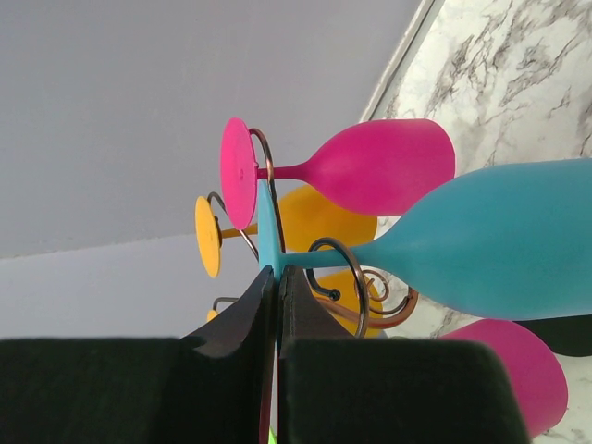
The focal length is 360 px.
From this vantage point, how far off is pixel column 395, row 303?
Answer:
62.2 centimetres
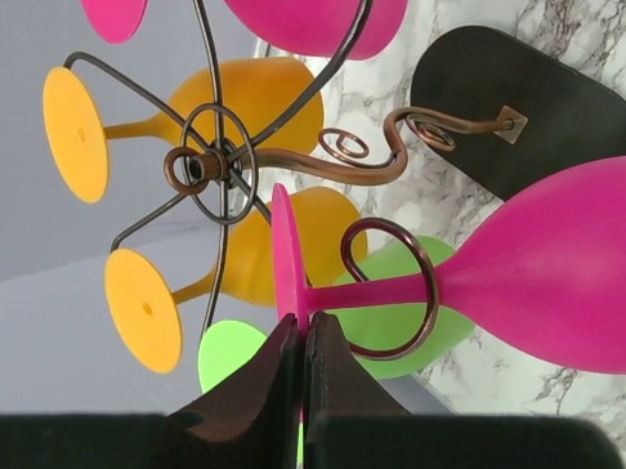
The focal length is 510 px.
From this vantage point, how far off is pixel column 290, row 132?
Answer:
35.6 centimetres
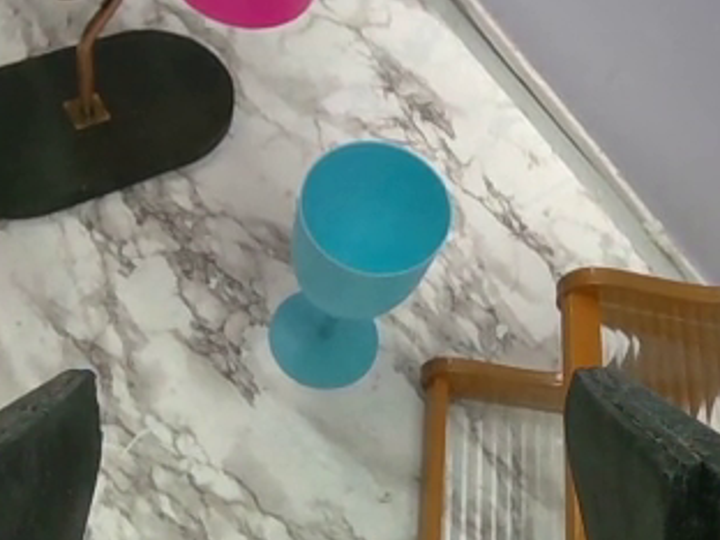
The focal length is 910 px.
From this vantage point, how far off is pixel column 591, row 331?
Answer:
47.5 centimetres
